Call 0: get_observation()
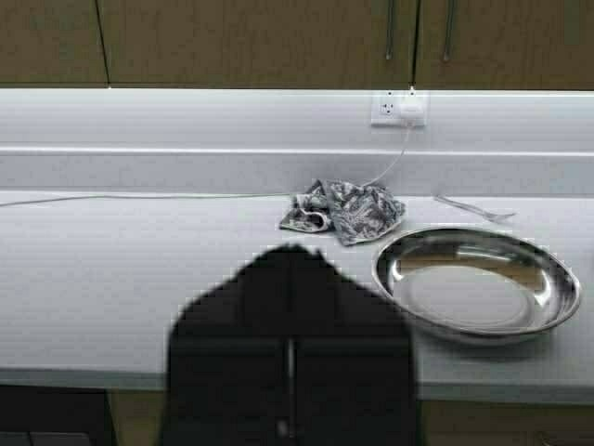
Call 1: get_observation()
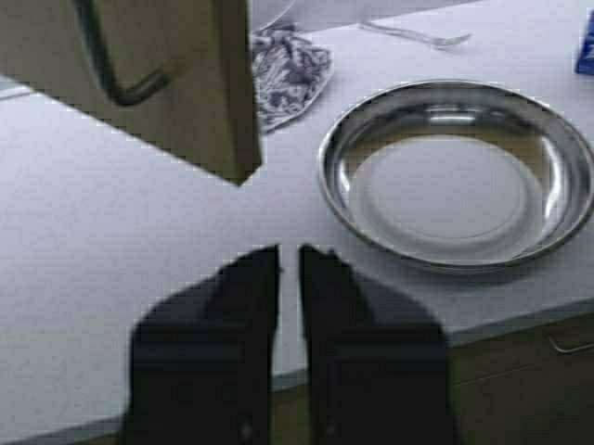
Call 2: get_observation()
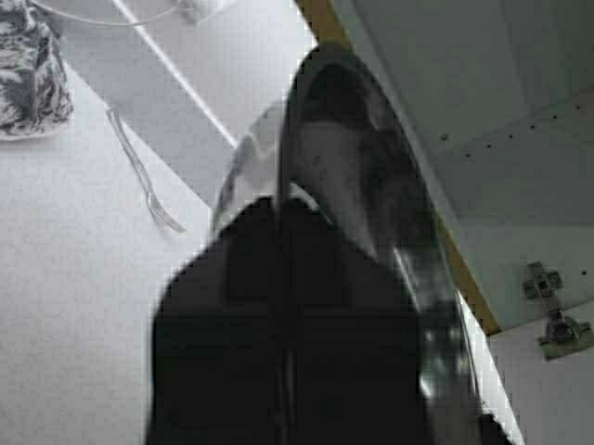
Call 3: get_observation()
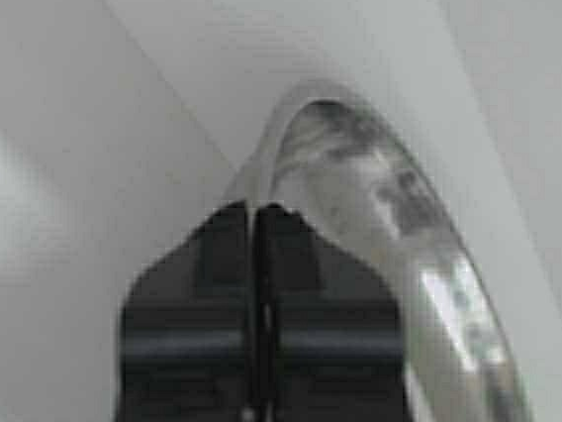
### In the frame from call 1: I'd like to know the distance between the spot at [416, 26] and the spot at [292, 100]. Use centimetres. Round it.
~27 centimeters

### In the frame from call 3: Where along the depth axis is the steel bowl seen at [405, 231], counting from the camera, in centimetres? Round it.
~35 centimeters

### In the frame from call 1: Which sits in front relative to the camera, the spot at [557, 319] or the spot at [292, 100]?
the spot at [557, 319]

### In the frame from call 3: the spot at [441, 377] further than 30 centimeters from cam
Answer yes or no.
yes

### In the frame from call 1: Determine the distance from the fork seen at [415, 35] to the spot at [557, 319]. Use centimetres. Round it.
~50 centimeters

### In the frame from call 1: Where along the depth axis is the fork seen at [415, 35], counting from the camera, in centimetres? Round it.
~93 centimeters

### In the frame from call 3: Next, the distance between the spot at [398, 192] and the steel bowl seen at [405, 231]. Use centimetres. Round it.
~2 centimeters

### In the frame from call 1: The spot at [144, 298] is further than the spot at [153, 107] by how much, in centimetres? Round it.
~40 centimeters

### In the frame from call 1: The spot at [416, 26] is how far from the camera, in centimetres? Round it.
~95 centimeters

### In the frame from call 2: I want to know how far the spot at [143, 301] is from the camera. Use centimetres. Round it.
~65 centimeters

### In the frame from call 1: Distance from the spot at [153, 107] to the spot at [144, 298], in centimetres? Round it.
~43 centimeters

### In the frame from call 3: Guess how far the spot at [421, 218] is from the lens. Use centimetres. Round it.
~35 centimeters

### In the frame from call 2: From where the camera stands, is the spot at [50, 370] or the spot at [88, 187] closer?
the spot at [50, 370]

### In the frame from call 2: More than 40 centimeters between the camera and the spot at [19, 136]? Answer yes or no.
yes

